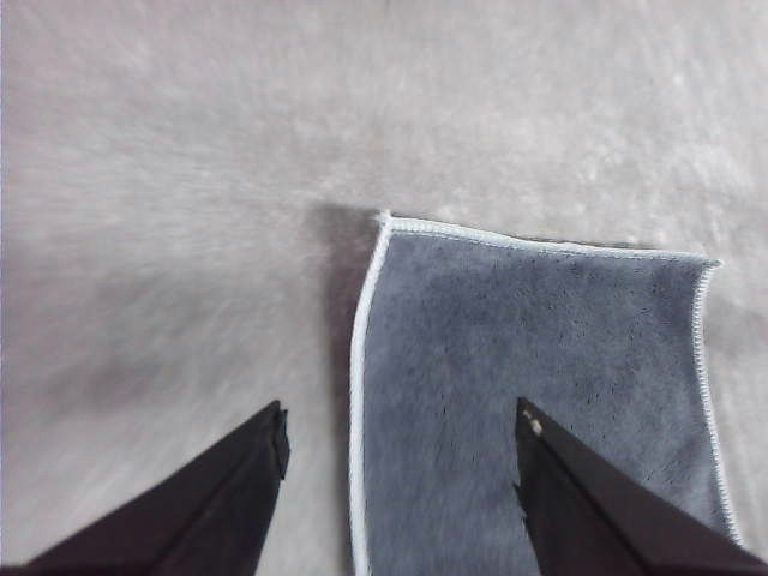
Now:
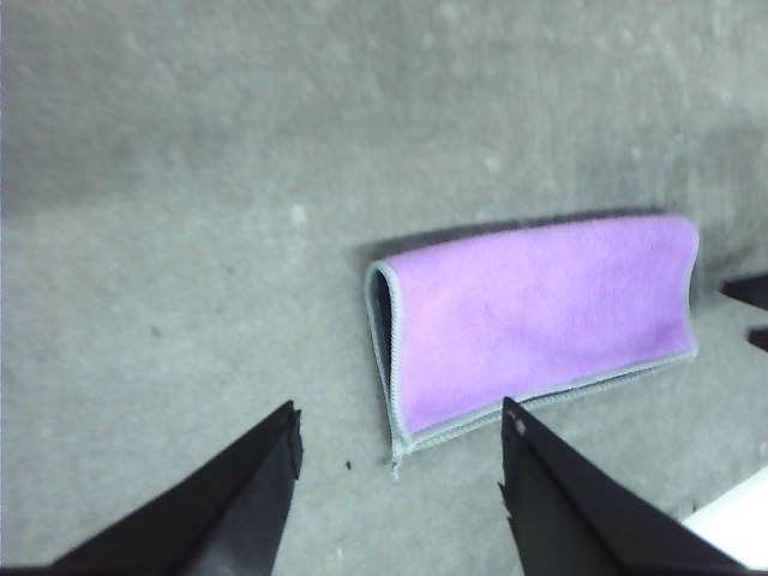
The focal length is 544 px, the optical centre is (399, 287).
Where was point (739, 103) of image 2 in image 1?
[753, 311]
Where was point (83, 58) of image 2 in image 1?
out of view
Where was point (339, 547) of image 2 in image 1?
out of view
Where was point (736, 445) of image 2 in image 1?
out of view
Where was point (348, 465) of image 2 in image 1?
out of view
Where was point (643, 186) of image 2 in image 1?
[679, 407]
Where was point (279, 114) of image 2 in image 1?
[237, 331]
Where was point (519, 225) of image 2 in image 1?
hidden
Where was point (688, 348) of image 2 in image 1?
out of view
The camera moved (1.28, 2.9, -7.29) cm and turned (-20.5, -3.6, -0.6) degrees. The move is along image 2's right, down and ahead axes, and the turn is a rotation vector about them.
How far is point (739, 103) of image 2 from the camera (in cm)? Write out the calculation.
Same point in image 1: (753, 311)
Lens distortion: small
Without the rotation = (753, 311) rotated by (20.5, 3.6, 0.6) degrees = (824, 111)
Parallax in x = 824 - 739 = 85 px
Pixels from centre = 824 - 399 = 425 px
Depth = (focal length * move right - pixels from centre * move ahead) / parallax = (544 * 1.28 - 425 * (-7.29)) / 85 = (696.32 - (-3098.25)) / 85 = 3794.57 / 85 = 44.6 cm
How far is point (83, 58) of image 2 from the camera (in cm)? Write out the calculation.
Same point in image 1: out of view, so can't triangulate
Depth by eye ~ 22.9 cm
